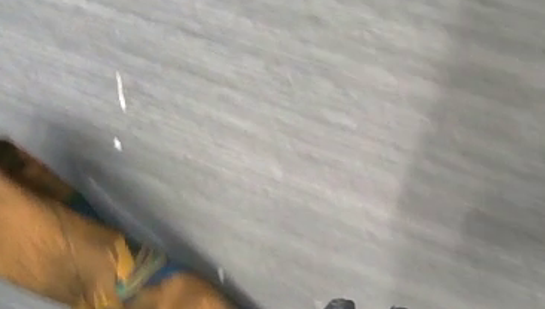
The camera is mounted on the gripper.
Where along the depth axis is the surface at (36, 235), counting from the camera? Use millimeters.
Its depth is about 210 mm.
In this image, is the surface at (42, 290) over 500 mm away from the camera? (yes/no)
No.
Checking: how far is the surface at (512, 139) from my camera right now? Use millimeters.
160 mm, roughly.
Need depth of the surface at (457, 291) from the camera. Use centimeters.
Depth: 17.4 cm.
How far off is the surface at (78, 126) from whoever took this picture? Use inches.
9.3 in.
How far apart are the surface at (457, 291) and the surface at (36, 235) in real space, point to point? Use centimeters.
12.9 cm
